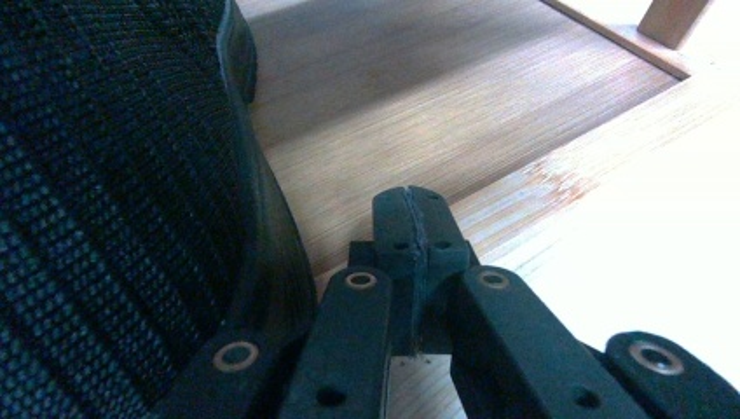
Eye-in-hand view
the depth at the spot at (440, 49)?
17.9 cm
Which of the spot at (360, 82) or the spot at (531, 208) is the shorter distance from the camera?
the spot at (531, 208)
Compute the depth of the spot at (397, 84) in camera coordinates.
16.6 cm
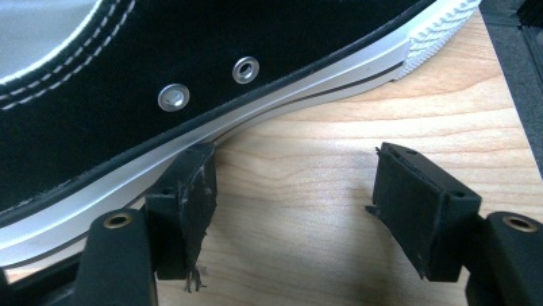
the depth at the spot at (153, 18)?
7.2 cm
Which of the spot at (532, 113) or the spot at (166, 41) is the shorter distance from the camera?
the spot at (166, 41)
Compute the depth of the spot at (311, 281) in camera coordinates.
10.2 cm
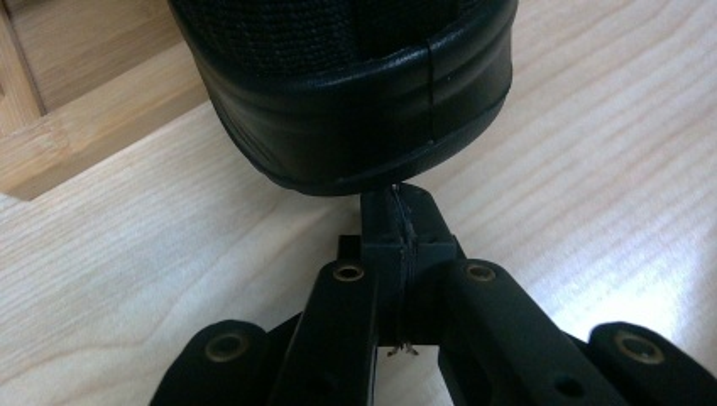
the depth at the spot at (372, 112)?
6.8 cm
Which of the spot at (528, 38) or the spot at (95, 369) is the shorter distance from the camera?
the spot at (95, 369)
Compute the depth of the spot at (645, 127) in camera coordinates.
12.4 cm
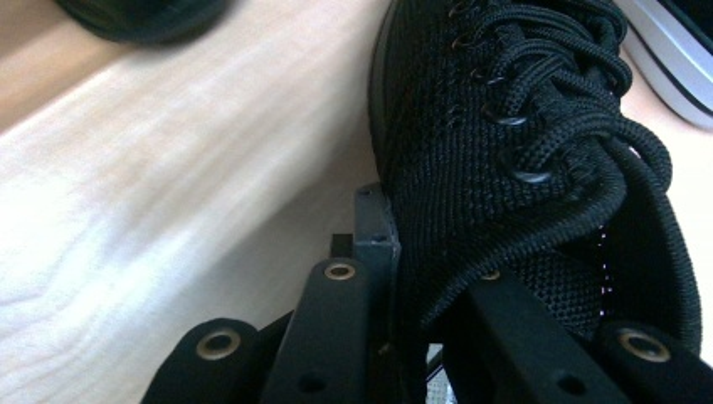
the depth at the spot at (26, 19)?
16.3 cm
Which of the spot at (185, 164) or the spot at (586, 221) is the shorter distance from the camera?
the spot at (586, 221)
Compute the depth of the spot at (347, 285) in camera coordinates.
7.0 cm
